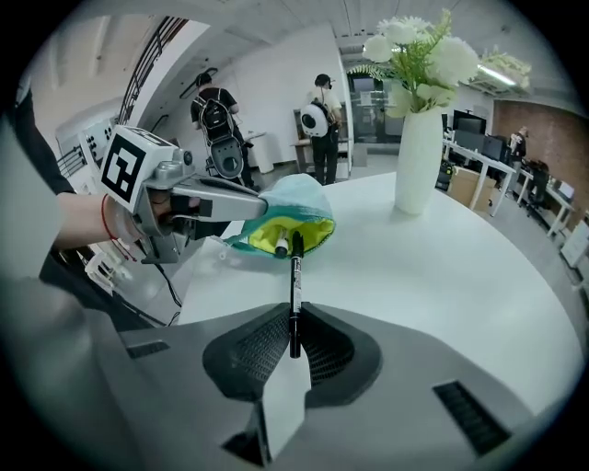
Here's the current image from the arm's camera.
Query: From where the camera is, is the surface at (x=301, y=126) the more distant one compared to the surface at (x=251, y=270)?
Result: Yes
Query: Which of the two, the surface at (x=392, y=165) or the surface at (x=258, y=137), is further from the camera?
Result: The surface at (x=392, y=165)
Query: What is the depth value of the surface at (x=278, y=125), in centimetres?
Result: 224 cm
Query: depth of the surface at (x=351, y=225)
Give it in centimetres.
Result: 23 cm
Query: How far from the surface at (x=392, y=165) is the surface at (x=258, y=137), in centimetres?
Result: 298 cm
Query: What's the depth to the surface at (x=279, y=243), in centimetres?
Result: 17 cm
